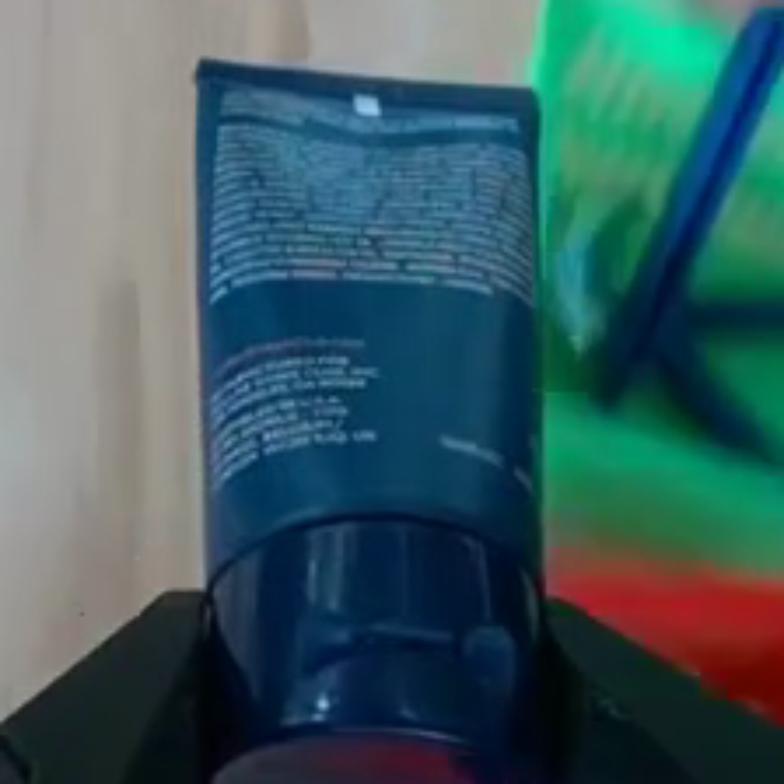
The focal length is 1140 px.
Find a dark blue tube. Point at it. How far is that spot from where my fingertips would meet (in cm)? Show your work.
Where the fingertips would meet: pixel (364, 671), depth ≈ 11.0 cm
Dark blue tube: pixel (365, 169), depth ≈ 12.3 cm
Ahead = object depth - fingertip depth = 12.3 - 11.0 = 1.3 cm
Right of the fingertips ≈ 0.1 cm
Down from the fingertips ≈ -5.2 cm
Straight-line distance = √(ahead² + right² + down²) = √(1.3² + 0.1² + (-5.2)²) = 5.4 cm
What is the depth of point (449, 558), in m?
0.092
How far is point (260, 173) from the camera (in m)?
0.123
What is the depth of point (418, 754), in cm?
8.3
